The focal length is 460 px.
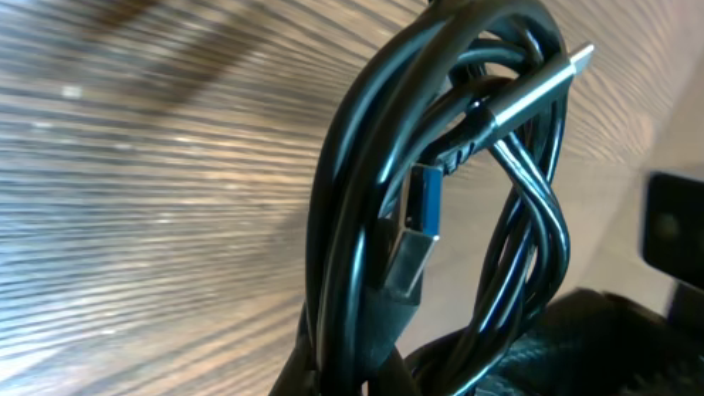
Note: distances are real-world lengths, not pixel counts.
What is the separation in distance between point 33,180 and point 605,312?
20.3cm

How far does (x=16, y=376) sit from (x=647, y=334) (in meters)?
0.218

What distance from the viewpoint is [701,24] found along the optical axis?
2.041 ft

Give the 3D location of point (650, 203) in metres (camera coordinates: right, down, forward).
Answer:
(0.120, 0.002, 0.182)

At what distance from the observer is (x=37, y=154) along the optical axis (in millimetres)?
111

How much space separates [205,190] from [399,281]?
0.089m

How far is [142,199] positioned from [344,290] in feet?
0.273

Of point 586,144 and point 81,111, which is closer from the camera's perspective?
point 81,111

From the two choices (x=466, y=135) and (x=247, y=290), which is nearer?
(x=466, y=135)

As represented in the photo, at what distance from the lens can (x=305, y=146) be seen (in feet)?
0.580

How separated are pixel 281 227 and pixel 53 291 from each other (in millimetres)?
82

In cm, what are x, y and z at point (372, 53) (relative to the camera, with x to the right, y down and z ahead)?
(0.8, -5.6, 17.9)

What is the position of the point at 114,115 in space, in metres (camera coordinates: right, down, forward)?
(-0.062, -0.021, 0.120)

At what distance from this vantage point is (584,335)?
18.2cm

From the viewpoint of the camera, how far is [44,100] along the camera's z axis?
0.351 feet

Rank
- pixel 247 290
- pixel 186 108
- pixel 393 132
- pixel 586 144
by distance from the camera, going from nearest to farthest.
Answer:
1. pixel 393 132
2. pixel 186 108
3. pixel 247 290
4. pixel 586 144

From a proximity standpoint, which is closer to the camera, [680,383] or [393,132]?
[393,132]

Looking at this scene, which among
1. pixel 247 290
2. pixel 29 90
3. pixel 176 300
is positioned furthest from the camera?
pixel 247 290

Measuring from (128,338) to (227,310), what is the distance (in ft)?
0.130

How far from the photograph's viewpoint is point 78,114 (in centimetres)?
11.4

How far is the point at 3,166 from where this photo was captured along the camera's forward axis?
107mm

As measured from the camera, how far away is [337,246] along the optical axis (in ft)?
0.271

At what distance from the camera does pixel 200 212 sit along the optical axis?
15.5 cm
